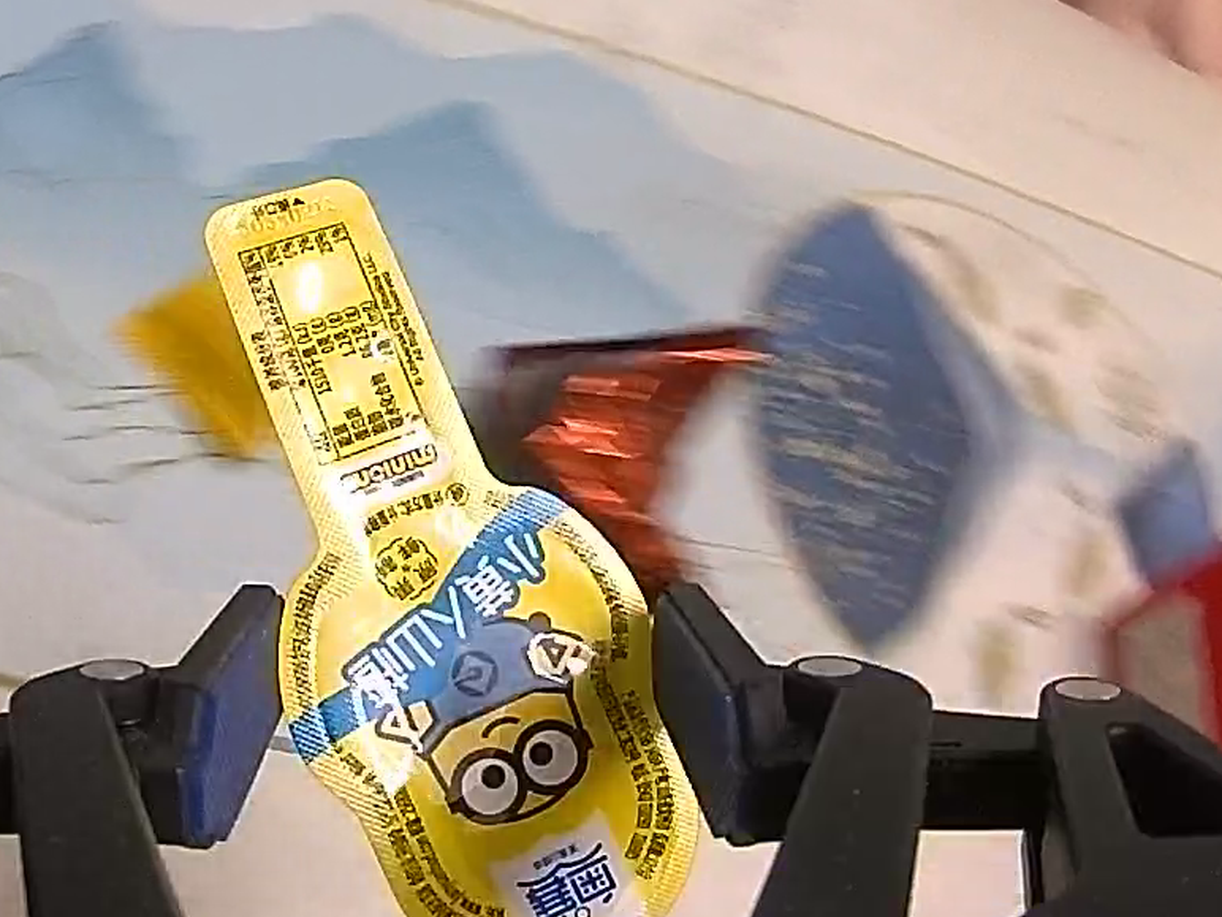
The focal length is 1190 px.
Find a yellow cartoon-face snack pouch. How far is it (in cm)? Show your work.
Location: (461, 629)
Edges: (286, 607), (592, 530)
Apparent span = √((592 - 286)² + (607 - 530)²) = 316 px
Physical span ≈ 4.2 cm
Depth = focal length · physical span / apparent span = 1190 · 4.2 / 316 = 15.8 cm
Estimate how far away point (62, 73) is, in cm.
37.3
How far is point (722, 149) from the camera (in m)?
0.451
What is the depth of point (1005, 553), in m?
0.389
